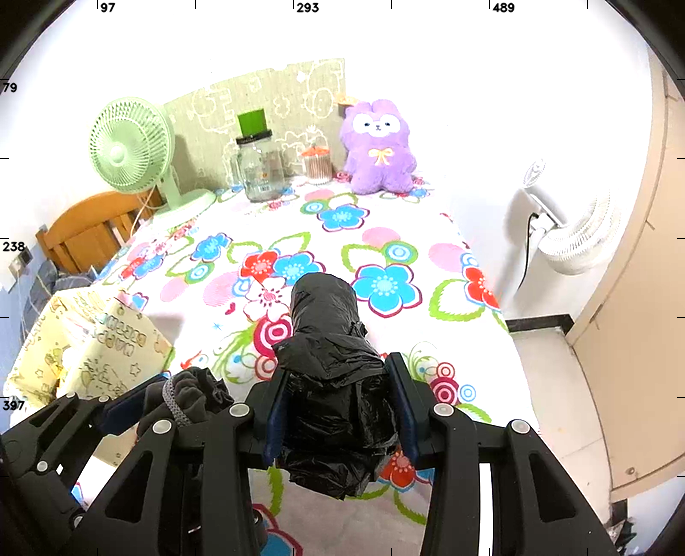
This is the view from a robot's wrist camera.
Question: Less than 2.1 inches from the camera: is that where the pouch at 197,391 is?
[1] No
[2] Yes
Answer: 1

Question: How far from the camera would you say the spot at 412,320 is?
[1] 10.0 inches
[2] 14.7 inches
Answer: 1

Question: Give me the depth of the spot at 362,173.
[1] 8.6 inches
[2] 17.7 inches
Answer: 2

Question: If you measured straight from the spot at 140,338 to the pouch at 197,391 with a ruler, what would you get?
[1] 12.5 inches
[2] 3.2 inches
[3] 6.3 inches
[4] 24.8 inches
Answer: 3

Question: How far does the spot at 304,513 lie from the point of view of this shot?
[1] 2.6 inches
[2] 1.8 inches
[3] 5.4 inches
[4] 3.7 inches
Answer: 3

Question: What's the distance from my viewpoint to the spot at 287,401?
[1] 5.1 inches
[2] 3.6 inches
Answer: 2

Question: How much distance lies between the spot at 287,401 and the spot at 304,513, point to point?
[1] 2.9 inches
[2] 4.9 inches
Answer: 2

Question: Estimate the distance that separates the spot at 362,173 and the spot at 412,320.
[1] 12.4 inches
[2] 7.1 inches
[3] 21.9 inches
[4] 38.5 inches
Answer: 1

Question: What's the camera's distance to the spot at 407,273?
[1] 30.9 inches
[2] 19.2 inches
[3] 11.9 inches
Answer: 3

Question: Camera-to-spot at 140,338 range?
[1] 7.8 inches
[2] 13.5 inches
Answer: 1

